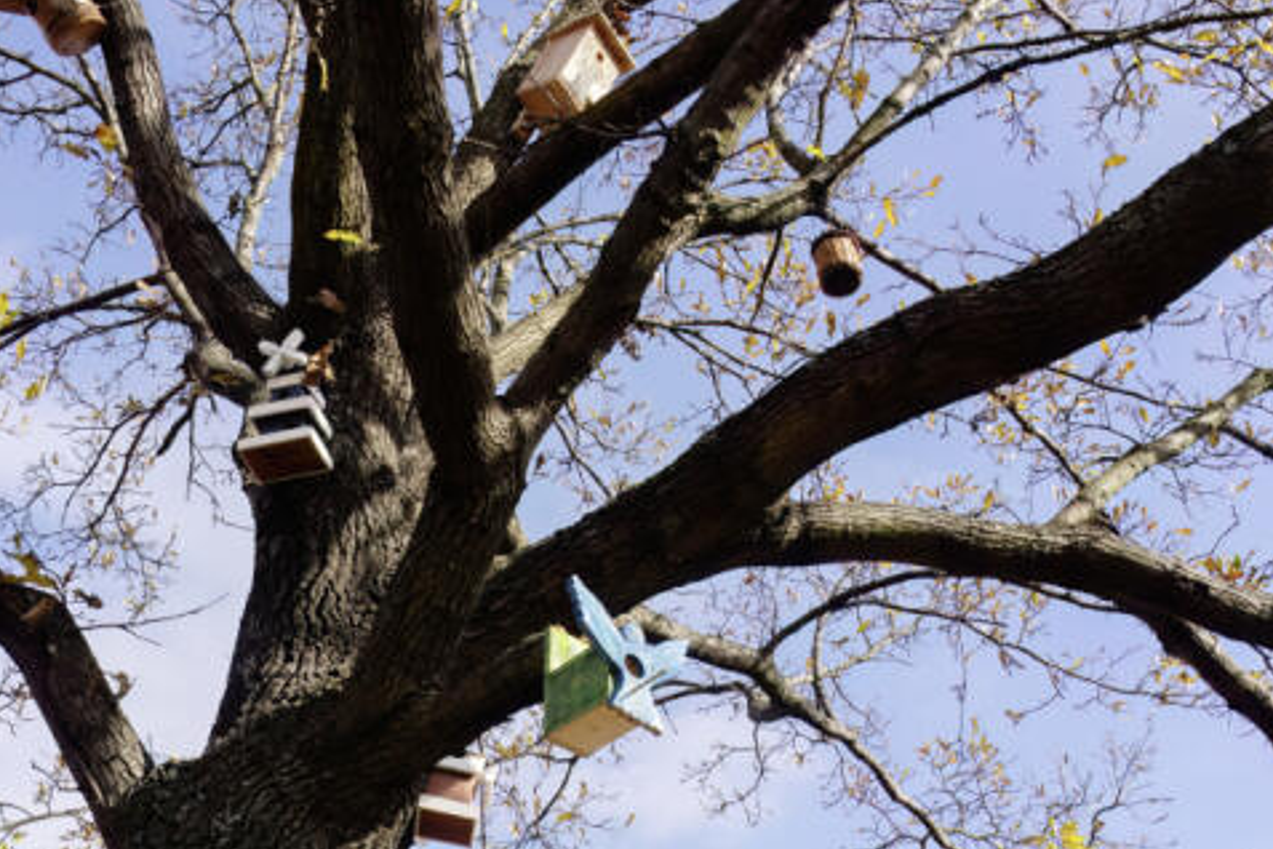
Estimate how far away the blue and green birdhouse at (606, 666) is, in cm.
294.9
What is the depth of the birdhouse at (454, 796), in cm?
410.9
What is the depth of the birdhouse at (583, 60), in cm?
405.9
